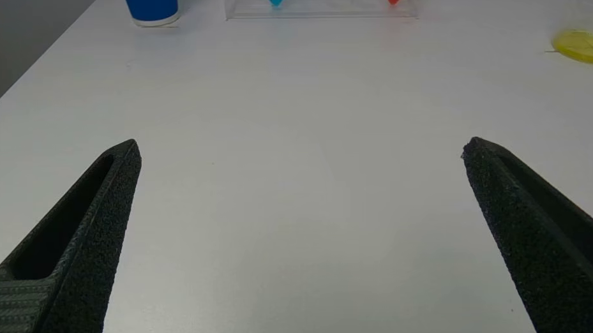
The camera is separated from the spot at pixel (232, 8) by 52.9 centimetres.
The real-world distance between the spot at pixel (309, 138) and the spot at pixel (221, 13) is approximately 28.7 centimetres.
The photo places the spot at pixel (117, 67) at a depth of 43.0 centimetres.
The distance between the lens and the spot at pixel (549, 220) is 8.9 centimetres.
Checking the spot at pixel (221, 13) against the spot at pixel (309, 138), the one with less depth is the spot at pixel (309, 138).
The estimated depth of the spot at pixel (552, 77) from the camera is 41.4 centimetres.
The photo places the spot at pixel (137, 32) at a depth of 49.7 centimetres.
